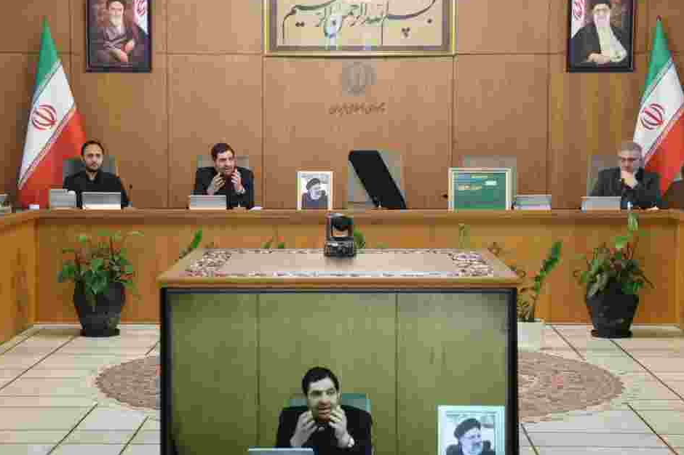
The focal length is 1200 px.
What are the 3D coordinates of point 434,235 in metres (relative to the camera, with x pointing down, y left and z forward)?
(0.06, -0.69, 8.94)

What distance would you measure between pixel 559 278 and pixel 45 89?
486 cm

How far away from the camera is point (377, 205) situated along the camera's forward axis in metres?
9.15

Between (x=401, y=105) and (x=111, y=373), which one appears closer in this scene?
(x=111, y=373)

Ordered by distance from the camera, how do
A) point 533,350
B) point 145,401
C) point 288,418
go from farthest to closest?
point 533,350 > point 145,401 > point 288,418

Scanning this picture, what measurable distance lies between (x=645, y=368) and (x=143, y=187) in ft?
17.2

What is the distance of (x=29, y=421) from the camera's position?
6179 mm

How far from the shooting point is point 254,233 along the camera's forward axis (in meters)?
8.97

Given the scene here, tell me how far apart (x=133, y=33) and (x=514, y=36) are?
3488mm

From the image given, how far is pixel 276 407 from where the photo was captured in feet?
15.0

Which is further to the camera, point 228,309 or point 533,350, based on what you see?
point 533,350

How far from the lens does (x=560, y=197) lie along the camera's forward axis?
35.9 ft

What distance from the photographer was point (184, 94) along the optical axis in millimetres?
11001

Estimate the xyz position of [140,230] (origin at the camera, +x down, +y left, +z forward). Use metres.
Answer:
(0.02, 1.51, 8.97)

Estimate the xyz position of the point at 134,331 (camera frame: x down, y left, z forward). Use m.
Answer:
(0.77, 1.53, 8.82)

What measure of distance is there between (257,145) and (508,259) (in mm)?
3078

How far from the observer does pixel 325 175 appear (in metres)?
9.20

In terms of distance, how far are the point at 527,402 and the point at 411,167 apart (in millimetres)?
4669

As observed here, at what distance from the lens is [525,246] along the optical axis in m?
8.91

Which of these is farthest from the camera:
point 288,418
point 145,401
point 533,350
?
point 533,350

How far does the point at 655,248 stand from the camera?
29.3 ft

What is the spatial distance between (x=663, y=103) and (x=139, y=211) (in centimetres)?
480

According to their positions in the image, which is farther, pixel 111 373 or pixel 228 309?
pixel 111 373
